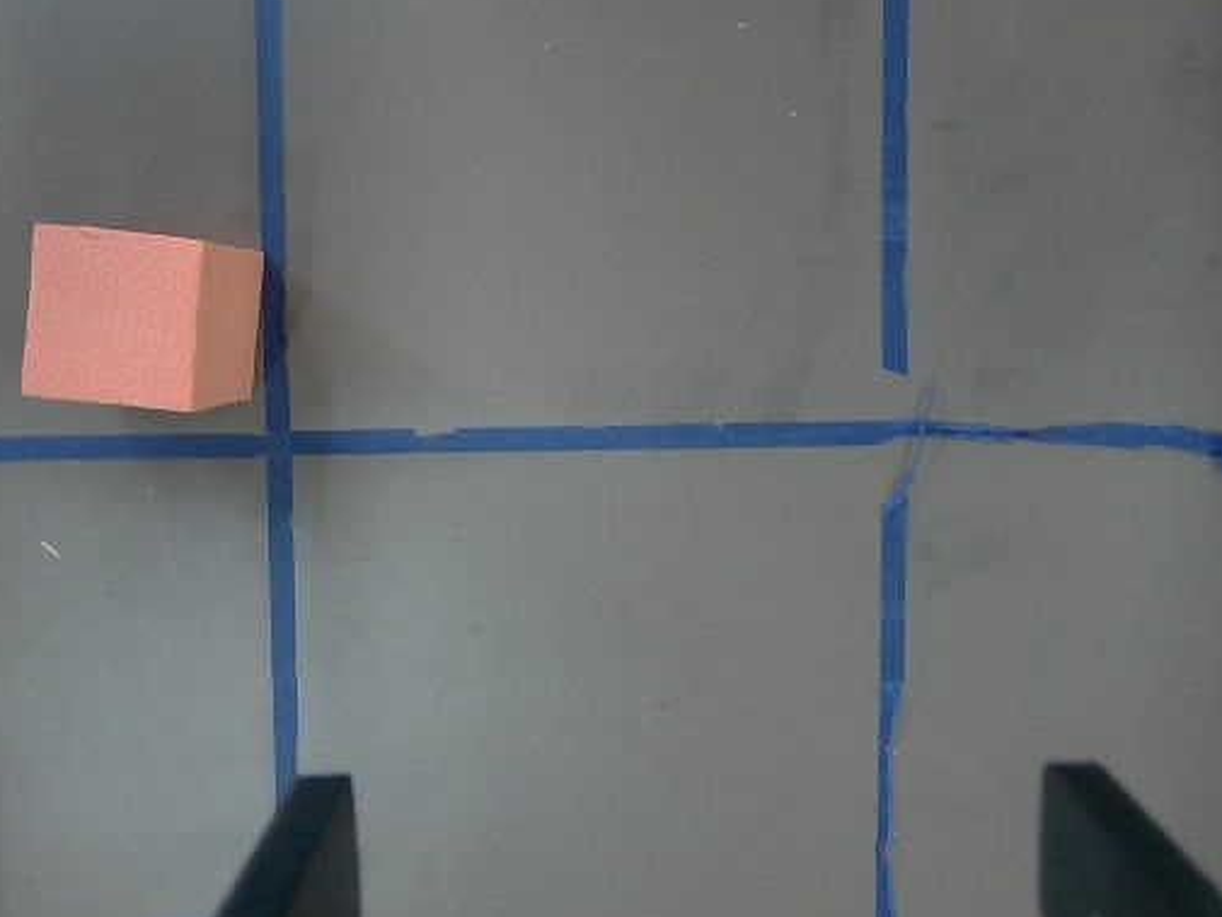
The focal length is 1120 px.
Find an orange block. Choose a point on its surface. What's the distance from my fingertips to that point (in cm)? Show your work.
Where the fingertips would meet: at (691, 795), depth: about 16.0 cm
Orange block: at (143, 320), depth: about 37.4 cm
Forward = object depth - fingertip depth = 37.4 - 16.0 = 21.4 cm
Right of the fingertips: about -16.6 cm
Down from the fingertips: about -8.1 cm
Total distance = sqrt(forward^2 + right^2 + down^2) = sqrt(21.4^2 + (-16.6)^2 + (-8.1)^2) = 28.3 cm
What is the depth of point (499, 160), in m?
0.430
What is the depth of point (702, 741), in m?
0.450
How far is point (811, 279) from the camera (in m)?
0.433
